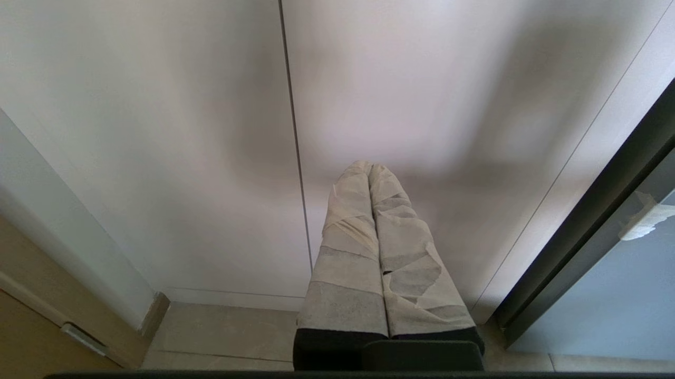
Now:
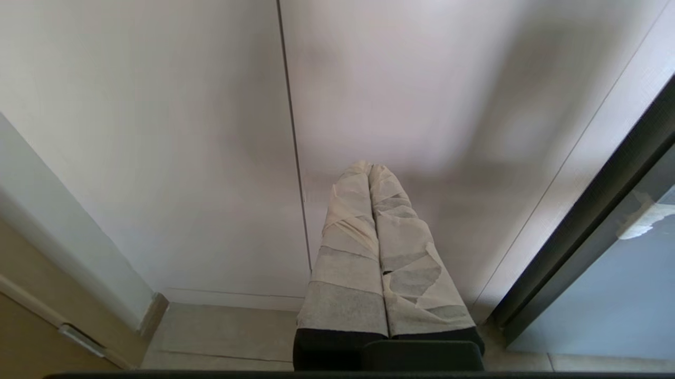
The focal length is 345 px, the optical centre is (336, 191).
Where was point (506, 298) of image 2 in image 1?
[507, 299]
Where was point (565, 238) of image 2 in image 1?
[566, 239]
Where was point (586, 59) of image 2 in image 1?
[588, 60]
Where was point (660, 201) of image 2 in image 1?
[663, 202]
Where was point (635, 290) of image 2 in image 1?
[636, 291]
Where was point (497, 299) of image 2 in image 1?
[498, 299]
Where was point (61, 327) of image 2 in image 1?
[63, 326]
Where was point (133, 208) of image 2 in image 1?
[134, 207]
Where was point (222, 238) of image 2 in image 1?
[224, 237]
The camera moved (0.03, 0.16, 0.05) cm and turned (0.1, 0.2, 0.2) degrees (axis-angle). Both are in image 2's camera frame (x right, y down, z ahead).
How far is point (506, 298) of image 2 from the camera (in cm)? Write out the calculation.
In image 1: (507, 299)
Lens distortion: small
With the camera's turn undone = (507, 299) rotated by (-0.1, -0.2, -0.2) degrees = (506, 299)
Disparity in y = 299 - 298 = 1 px, too small to triangulate
Depth ≈ 100.3 cm
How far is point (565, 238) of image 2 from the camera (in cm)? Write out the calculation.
In image 1: (566, 239)
Lens distortion: small
With the camera's turn undone = (566, 239) rotated by (-0.1, -0.2, -0.2) degrees = (564, 239)
Disparity in x = 564 - 565 = -1 px, too small to triangulate
Depth ≈ 74.0 cm
